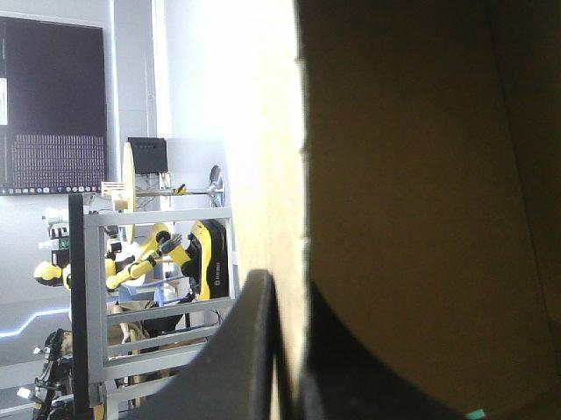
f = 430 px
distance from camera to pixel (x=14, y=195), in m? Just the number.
3.986

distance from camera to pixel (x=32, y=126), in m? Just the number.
4.109

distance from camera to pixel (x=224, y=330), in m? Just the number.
0.086

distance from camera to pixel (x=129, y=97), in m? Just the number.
4.383

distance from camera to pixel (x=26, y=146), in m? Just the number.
4.071

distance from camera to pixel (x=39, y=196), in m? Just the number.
4.053

